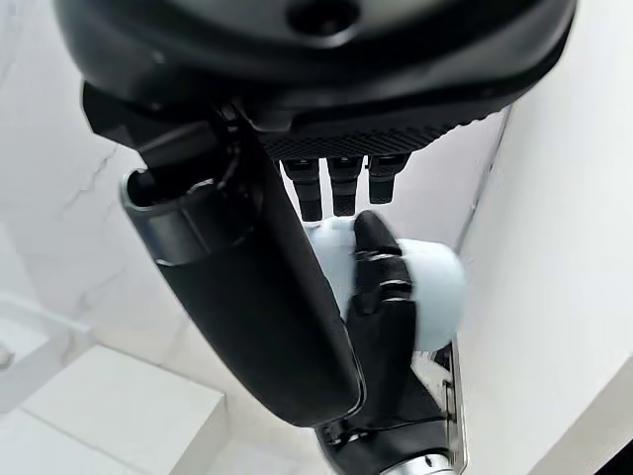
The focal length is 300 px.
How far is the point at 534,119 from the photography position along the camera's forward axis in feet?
1.95

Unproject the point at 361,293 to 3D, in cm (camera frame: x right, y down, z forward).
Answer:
(2.8, 2.8, 18.2)

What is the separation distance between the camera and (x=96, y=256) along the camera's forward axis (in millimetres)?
924

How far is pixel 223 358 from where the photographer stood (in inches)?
3.10

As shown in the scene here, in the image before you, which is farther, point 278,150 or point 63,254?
point 63,254

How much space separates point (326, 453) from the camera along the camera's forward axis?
207 mm

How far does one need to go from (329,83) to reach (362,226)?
0.15 meters

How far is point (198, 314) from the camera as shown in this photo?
69mm

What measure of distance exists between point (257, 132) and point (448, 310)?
162 millimetres

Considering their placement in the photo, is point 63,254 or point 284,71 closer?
point 284,71

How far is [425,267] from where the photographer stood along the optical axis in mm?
186

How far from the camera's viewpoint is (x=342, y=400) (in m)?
0.09

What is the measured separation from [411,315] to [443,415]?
0.09 meters

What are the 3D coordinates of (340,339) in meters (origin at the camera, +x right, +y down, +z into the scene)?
(0.007, 0.027, 0.088)

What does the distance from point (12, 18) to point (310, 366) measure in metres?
1.18

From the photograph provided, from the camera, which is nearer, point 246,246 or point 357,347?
point 246,246

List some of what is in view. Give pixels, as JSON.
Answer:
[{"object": "cup", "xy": [435, 288]}]

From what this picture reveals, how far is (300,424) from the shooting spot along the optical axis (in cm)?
9.3
